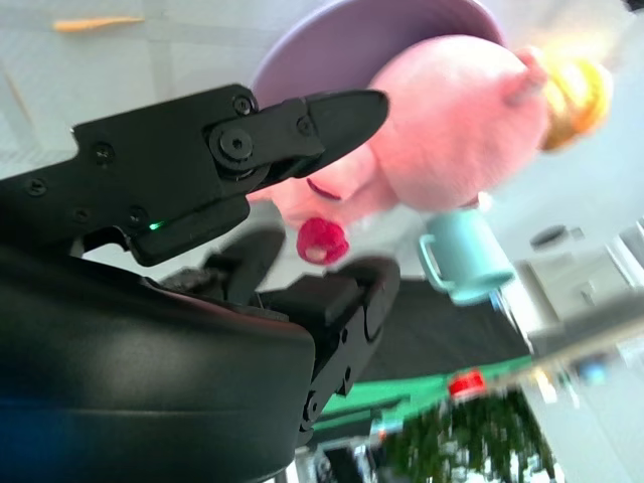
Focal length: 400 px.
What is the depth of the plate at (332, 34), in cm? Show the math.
Physical span: about 13.7 cm
Opposite edges: (264, 59), (491, 18)
Span in the image = sqrt((491 - 264)^2 + (59 - 18)^2) = 231 px
Depth = focal length * physical span / span in the image = 400 * 13.7 / 231 = 23.7 cm
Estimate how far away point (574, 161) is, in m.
0.44
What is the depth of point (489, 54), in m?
0.21
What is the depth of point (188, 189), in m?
0.07
